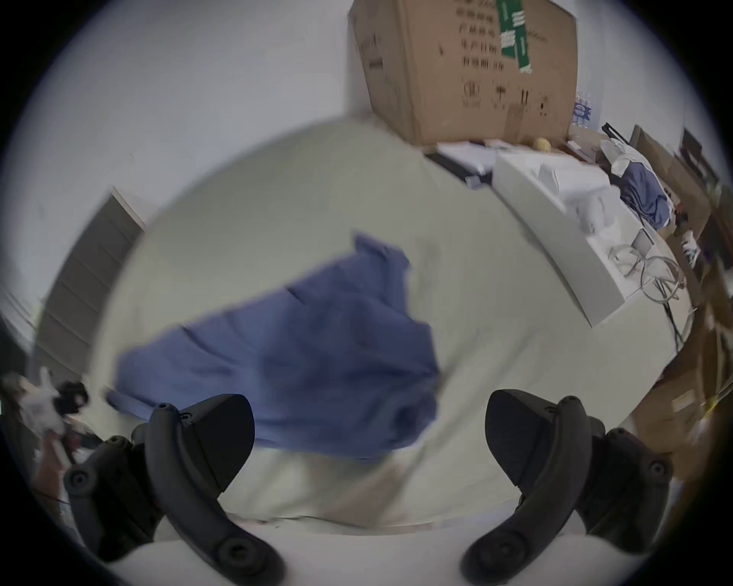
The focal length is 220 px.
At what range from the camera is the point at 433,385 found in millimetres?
179

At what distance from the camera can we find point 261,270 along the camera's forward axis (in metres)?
0.302

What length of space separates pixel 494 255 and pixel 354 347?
0.200 meters

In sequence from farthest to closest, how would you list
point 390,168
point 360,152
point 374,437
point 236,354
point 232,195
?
1. point 232,195
2. point 360,152
3. point 390,168
4. point 236,354
5. point 374,437

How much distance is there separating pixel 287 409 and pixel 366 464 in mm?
92

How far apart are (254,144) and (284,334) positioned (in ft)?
3.358

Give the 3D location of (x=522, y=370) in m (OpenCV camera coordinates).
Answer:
(0.150, 0.074, 0.165)

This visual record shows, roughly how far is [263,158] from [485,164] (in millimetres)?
712

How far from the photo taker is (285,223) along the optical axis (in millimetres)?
351

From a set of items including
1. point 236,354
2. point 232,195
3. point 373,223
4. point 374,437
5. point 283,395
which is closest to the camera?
point 374,437

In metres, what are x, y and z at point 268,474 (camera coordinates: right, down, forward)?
(-0.101, 0.188, 0.159)

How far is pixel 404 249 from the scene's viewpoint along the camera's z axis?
267 mm

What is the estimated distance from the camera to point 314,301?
0.247 metres

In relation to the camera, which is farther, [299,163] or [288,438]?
[299,163]

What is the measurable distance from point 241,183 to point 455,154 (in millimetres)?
589

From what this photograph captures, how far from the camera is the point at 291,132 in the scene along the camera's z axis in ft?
2.523

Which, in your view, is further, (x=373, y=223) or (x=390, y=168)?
(x=390, y=168)

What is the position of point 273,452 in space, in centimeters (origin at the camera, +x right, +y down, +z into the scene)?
(-9.6, 16.4, 17.2)

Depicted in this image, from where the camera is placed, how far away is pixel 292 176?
0.455 metres

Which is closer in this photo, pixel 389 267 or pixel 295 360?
pixel 295 360

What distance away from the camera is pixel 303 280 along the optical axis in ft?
0.880

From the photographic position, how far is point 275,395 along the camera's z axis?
198mm

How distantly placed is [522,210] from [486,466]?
12.64 inches
